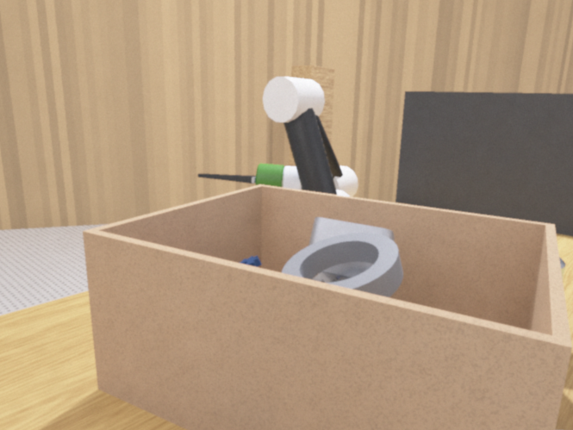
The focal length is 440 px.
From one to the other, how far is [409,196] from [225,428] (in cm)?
106.8

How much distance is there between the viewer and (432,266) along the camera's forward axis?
555mm

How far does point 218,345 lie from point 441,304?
1.060ft

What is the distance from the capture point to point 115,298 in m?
0.420

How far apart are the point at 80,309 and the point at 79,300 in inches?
1.32

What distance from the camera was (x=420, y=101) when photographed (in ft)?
4.112

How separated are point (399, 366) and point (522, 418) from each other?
3.01 inches

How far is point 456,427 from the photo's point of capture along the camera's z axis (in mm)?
274

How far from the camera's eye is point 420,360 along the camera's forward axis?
27.7 cm

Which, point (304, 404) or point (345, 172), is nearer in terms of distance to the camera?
point (304, 404)

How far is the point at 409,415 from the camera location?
0.289 meters

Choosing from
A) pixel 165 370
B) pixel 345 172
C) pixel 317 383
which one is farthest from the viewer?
pixel 345 172

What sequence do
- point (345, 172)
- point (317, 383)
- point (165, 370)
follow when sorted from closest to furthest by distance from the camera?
point (317, 383), point (165, 370), point (345, 172)

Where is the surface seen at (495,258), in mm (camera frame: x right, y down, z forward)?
(252, 53, 514)

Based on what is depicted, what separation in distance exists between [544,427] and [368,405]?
11.0 centimetres

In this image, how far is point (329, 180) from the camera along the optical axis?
0.787 meters

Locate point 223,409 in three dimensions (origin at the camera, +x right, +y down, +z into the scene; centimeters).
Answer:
(-5.3, 16.6, 37.8)

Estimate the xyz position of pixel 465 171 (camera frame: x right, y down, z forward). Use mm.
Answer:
(501, -121, 1192)

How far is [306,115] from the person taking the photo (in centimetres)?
77.8

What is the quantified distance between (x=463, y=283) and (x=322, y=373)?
298 millimetres

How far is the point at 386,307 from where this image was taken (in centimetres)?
28.1

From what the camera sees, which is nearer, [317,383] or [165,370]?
[317,383]
